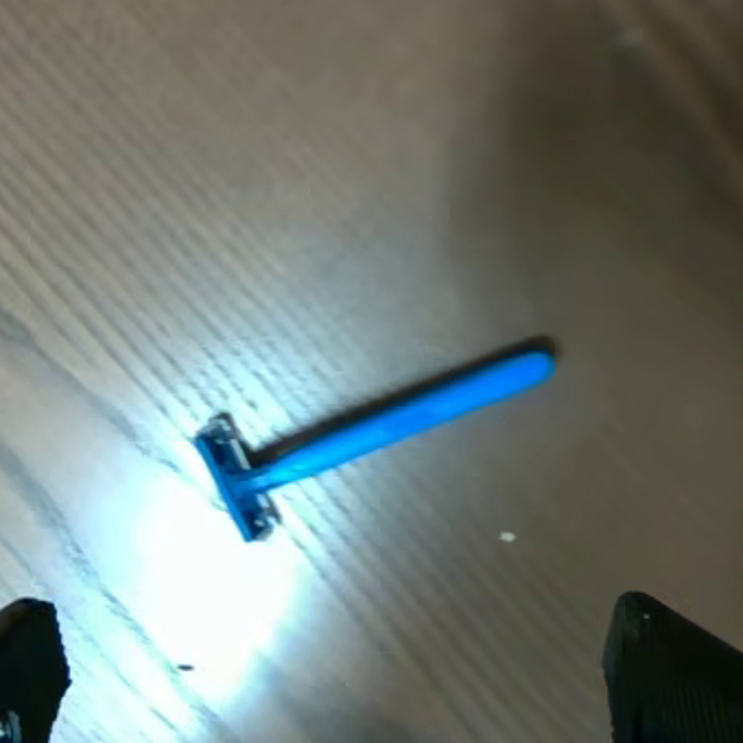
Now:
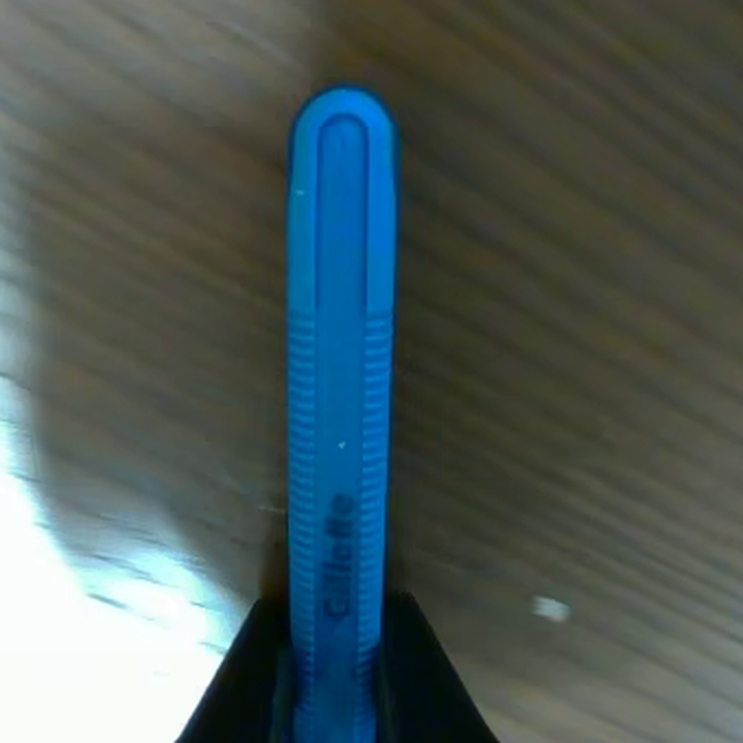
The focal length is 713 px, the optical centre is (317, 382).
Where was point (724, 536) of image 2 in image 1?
[582, 528]
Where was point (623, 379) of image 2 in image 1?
[555, 448]
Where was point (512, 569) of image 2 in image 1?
[494, 512]
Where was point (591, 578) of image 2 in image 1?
[524, 528]
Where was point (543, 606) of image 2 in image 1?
[502, 534]
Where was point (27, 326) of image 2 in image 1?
[356, 360]
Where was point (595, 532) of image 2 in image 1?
[531, 508]
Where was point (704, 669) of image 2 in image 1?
[563, 591]
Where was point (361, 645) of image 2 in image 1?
moved
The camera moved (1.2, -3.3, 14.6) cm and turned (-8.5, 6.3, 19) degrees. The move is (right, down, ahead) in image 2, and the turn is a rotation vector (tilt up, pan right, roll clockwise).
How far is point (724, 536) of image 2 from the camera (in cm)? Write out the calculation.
Same point in image 1: (582, 528)
Lens distortion: small
Without the rotation = (582, 528) rotated by (8.5, -6.3, -19) degrees = (509, 342)
Parallax in x = 509 - 724 = -215 px
Pixels from centre = 509 - 317 = 192 px
Depth = (focal length * move right - pixels from centre * move ahead) / parallax = (713 * 1.2 - 192 * 14.6) / (-215) = (855.6 - 2803.2) / (-215) = -1947.6 / (-215) = 9.1 cm
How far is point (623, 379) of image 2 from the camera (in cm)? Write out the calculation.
Same point in image 1: (555, 448)
Lens distortion: small
Without the rotation = (555, 448) rotated by (8.5, -6.3, -19) degrees = (464, 277)
Parallax in x = 464 - 623 = -159 px
Pixels from centre = 464 - 317 = 147 px
Depth = (focal length * move right - pixels from centre * move ahead) / parallax = (713 * 1.2 - 147 * 14.6) / (-159) = (855.6 - 2146.2) / (-159) = -1290.6 / (-159) = 8.1 cm
